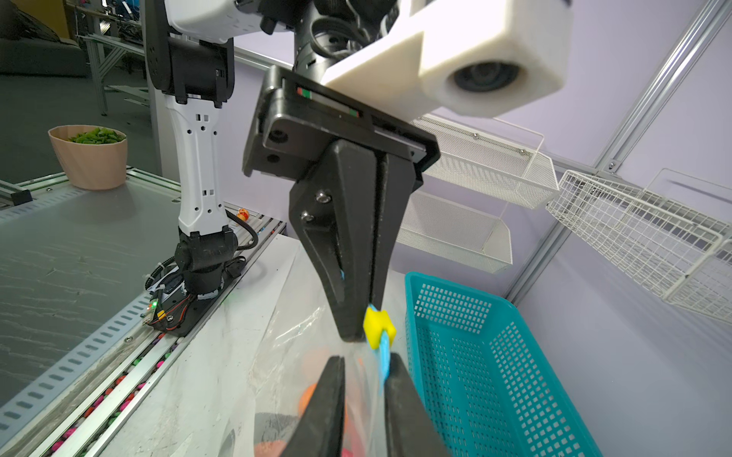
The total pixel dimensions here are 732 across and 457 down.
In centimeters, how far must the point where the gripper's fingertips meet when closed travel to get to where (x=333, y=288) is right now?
3.6

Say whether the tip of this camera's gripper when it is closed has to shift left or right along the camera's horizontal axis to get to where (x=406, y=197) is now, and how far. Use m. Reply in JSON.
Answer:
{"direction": "right", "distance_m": 0.024}

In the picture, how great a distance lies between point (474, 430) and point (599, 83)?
693mm

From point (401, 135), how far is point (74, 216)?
31.22 inches

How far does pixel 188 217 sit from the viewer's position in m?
0.408

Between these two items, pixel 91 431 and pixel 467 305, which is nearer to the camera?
pixel 91 431

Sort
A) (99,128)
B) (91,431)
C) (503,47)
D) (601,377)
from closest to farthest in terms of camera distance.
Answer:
(503,47)
(91,431)
(601,377)
(99,128)

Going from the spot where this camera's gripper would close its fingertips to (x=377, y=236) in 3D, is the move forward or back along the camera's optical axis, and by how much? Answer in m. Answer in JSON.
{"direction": "forward", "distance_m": 0.023}

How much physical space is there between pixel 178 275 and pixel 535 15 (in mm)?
648

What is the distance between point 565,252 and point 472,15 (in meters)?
0.791

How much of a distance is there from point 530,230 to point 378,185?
0.735 m

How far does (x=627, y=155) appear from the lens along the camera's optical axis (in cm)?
57.0

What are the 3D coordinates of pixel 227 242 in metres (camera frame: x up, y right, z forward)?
(-0.036, -0.235, 0.451)

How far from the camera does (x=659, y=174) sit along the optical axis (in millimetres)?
492

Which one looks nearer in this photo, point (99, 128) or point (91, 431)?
point (91, 431)

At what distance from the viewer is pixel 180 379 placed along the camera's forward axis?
37.4 cm

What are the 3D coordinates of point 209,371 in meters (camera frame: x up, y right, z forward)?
(-0.217, -0.234, 0.394)

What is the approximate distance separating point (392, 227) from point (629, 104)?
0.752 m

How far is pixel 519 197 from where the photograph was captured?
1.728 ft

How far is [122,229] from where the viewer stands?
584 mm

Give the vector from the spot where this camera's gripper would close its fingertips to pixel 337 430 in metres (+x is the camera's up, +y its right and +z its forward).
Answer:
(-0.004, -0.005, -0.024)

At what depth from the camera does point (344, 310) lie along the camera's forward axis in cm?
11.3

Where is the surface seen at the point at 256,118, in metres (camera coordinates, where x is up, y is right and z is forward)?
(0.044, -0.048, 0.118)

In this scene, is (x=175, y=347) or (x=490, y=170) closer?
(x=175, y=347)

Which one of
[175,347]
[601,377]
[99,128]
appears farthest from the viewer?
[99,128]

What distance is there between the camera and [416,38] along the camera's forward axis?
0.079 metres

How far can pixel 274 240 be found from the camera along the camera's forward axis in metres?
0.710
